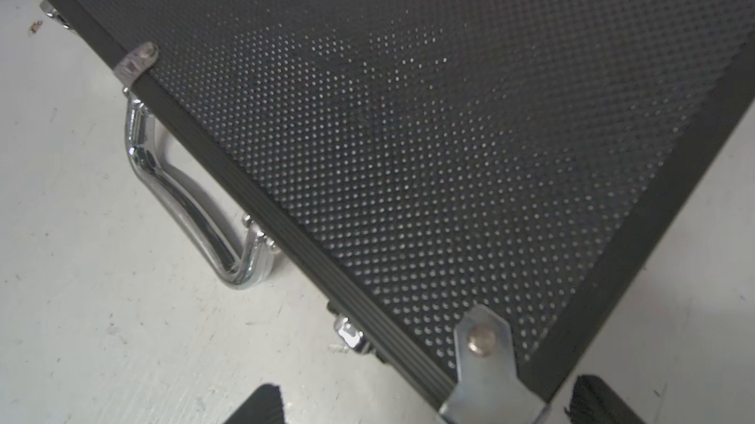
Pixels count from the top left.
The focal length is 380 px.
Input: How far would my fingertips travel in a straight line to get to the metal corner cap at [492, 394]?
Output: approx 2.4 centimeters
